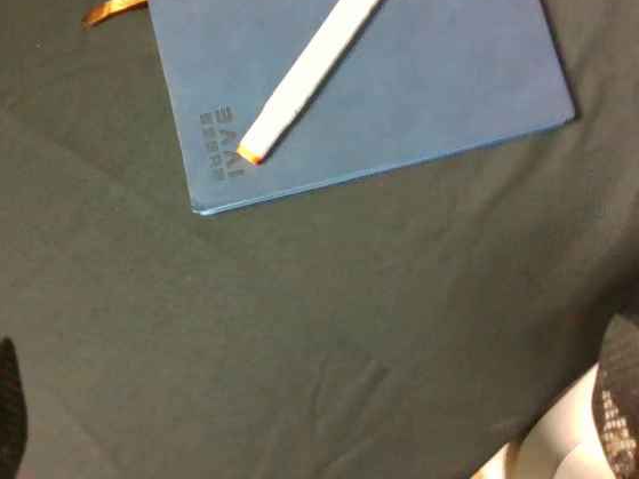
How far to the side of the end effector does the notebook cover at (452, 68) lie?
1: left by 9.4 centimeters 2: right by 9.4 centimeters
2: right by 9.4 centimeters
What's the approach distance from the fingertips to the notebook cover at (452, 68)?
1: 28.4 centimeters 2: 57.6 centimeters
1: 28.4 centimeters
